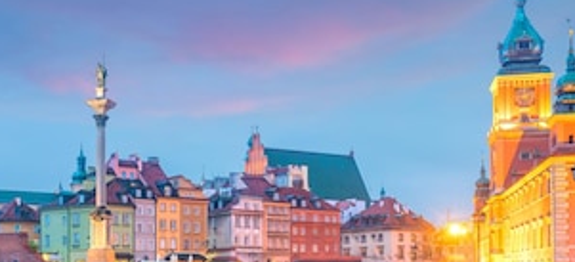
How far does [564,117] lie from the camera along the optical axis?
6030 centimetres

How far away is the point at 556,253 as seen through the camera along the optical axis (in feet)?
196

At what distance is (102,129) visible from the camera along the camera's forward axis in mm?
66323

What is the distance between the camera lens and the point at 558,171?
59960mm

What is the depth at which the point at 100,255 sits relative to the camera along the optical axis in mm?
61401

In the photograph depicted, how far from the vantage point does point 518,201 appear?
81673 millimetres

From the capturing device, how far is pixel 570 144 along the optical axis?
195ft

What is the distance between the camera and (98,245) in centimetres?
6227
